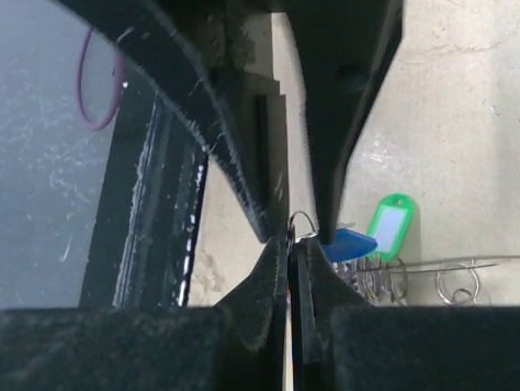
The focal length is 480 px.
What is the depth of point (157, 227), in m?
0.389
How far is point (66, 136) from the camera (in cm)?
47.5
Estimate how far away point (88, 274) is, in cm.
41.1
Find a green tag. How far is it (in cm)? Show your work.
Location: (393, 214)
Opposite edges: (377, 255), (400, 195)
Size in the image = sqrt((400 - 377)**2 + (255 - 195)**2) = 64 px
Physical size ~ 4.0 cm
Distance = focal length * physical size / size in the image = 480 * 4.0 / 64 = 30.0 cm
